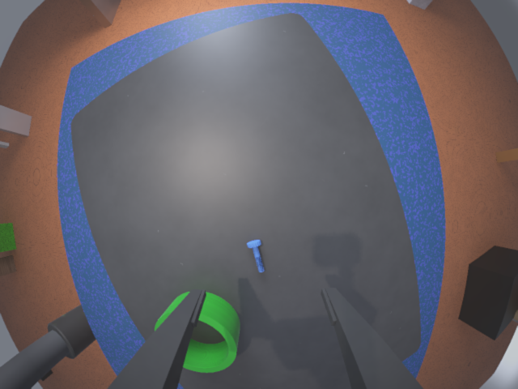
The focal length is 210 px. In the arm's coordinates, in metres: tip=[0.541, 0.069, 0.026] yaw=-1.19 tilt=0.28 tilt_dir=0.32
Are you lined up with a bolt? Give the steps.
Bolt: at (256, 254)
Spot straight below the gripper: (261, 258)
Error right in the image ≈ -0.005 m
Error up in the image ≈ 0.009 m
Image right, in the arm's axes = (cos(yaw), sin(yaw)) = (cos(-1.19), sin(-1.19)) = (0.372, -0.928)
Image up, in the arm's axes = (-sin(yaw), cos(yaw)) = (0.928, 0.372)
Move = error right × image right + error up × image up = -0.005 × (0.372, -0.928) + 0.009 × (0.928, 0.372) = (0.006, 0.008) m
Target = tip + move = (0.541, 0.069) + (0.006, 0.008) = (0.547, 0.077) m
Distance to move = √(0.006² + 0.008²) = 0.010 m
Lined up (within 0.02 m)? 0.010 < 0.02, so yes
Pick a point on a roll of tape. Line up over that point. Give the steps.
Roll of tape: at (222, 322)
Spot straight below the gripper: (261, 258)
Error right in the image ≈ -0.040 m
Error up in the image ≈ -0.057 m
Image right, in the arm's axes = (cos(yaw), sin(yaw)) = (cos(-1.19), sin(-1.19)) = (0.372, -0.928)
Image up, in the arm's axes = (-sin(yaw), cos(yaw)) = (0.928, 0.372)
Move = error right × image right + error up × image up = -0.040 × (0.372, -0.928) + (-0.057) × (0.928, 0.372) = (-0.068, 0.016) m
Target = tip + move = (0.541, 0.069) + (-0.068, 0.016) = (0.473, 0.085) m
Distance to move = √((-0.068)² + 0.016²) = 0.070 m
Lined up before the move (within 0.02 m)? 0.070 ≥ 0.02, so no
